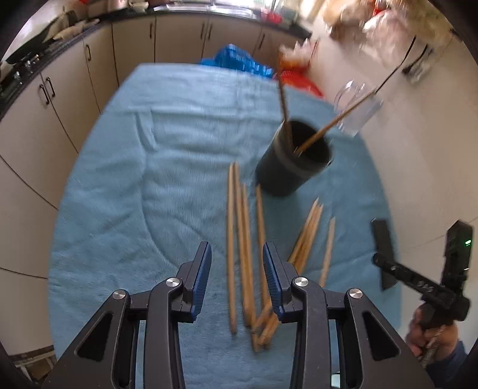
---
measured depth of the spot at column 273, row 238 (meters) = 0.253
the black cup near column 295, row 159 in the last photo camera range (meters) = 0.205
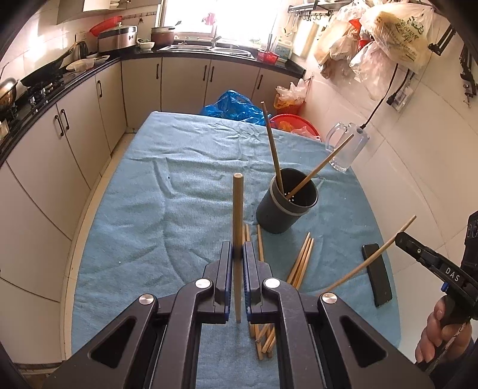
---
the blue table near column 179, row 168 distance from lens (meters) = 0.384
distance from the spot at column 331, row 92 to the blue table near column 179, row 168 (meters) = 0.961
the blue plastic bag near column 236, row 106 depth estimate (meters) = 0.819
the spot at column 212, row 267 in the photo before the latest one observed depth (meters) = 0.216
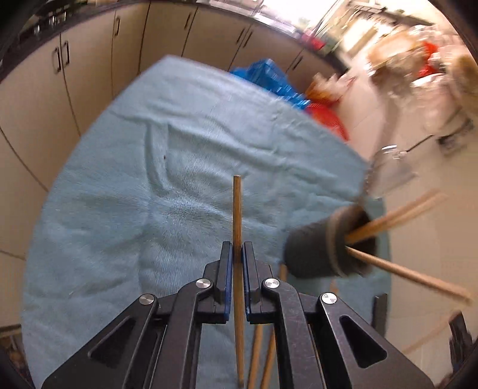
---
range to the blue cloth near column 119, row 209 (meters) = 0.170
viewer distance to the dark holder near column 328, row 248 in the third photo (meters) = 0.168
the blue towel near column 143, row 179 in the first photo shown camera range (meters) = 0.238
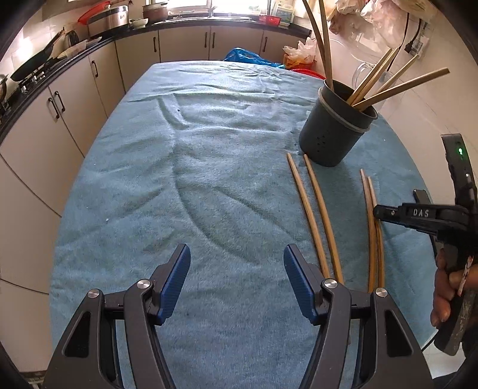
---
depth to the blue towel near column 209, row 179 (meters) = 0.197
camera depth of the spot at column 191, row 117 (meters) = 0.250
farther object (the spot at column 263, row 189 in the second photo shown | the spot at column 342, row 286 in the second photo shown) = spot at column 263, row 189 in the second photo shown
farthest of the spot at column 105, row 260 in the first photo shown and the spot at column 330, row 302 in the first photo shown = spot at column 105, row 260 in the first photo shown
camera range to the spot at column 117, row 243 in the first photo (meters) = 0.193
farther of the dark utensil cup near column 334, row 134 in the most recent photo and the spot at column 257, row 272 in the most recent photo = dark utensil cup near column 334, row 134 in the most recent photo
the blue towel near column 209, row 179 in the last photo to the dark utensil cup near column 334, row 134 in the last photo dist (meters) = 0.158
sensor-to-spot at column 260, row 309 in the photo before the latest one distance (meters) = 0.068
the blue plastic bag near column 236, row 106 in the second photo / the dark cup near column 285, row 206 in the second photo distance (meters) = 0.720
